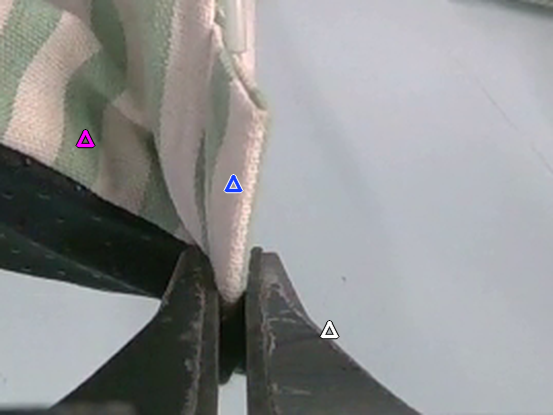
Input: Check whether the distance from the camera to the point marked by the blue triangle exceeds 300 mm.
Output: No.
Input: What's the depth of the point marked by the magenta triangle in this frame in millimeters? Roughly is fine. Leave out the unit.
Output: 144
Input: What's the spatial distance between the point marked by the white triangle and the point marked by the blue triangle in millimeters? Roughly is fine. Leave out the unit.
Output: 275
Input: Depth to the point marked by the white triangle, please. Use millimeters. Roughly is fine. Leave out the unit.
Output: 388
